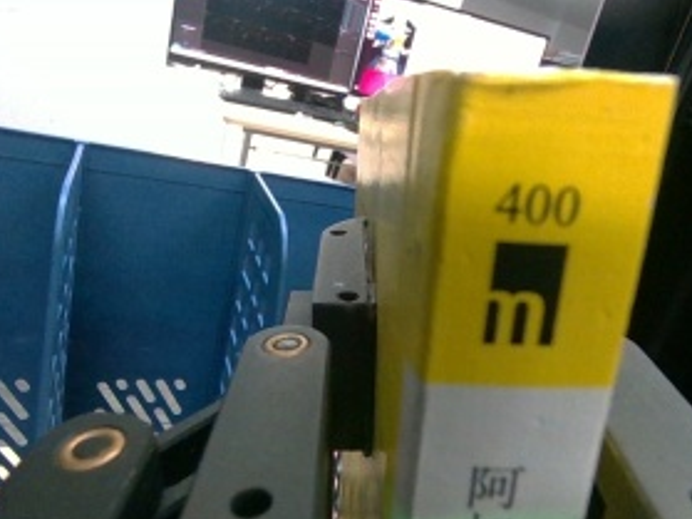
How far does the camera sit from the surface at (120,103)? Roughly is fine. 159 cm.
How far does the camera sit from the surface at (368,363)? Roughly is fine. 9 cm.
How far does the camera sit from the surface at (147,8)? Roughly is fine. 153 cm.
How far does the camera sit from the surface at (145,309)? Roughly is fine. 30 cm.
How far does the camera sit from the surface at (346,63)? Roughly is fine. 187 cm.
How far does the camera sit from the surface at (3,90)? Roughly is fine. 145 cm.
